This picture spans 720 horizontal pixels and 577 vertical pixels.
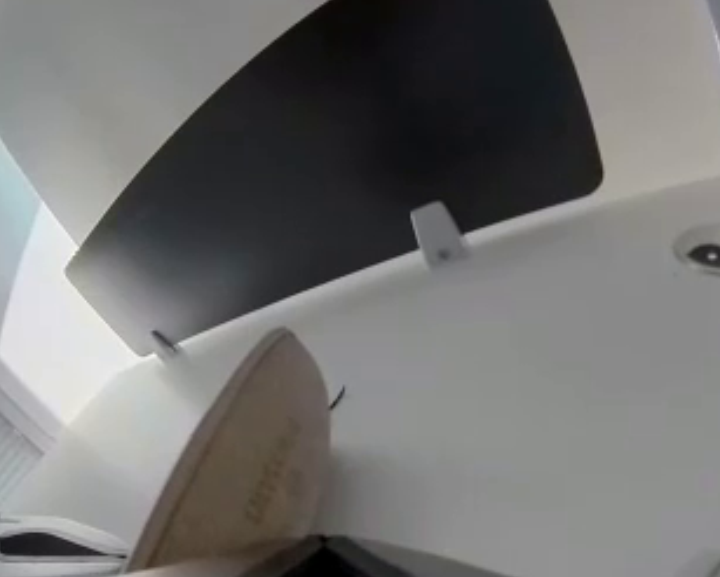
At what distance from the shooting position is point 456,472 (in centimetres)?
15.9

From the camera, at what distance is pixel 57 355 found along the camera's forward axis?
697mm

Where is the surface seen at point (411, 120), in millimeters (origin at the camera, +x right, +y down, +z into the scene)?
(46, -148, 308)

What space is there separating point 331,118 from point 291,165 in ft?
0.208

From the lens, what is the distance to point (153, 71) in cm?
51.5

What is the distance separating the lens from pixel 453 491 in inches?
5.93

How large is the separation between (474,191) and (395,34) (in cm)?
15.0

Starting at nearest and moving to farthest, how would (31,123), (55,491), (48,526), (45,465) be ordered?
(48,526) < (55,491) < (45,465) < (31,123)

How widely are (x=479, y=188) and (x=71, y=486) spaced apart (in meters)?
0.640

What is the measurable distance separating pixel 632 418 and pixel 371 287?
289 mm

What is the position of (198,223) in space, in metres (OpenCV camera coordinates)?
(-0.202, -0.087, 0.426)

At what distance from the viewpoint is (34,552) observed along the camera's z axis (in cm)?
11.5

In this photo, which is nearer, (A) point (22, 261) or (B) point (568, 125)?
(B) point (568, 125)

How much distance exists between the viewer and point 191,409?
1.218ft

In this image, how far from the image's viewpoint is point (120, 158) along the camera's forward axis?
616mm

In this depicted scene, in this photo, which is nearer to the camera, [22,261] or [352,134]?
[352,134]

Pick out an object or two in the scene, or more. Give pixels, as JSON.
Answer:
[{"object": "case", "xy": [245, 453]}]

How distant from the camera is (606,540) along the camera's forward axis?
99 millimetres
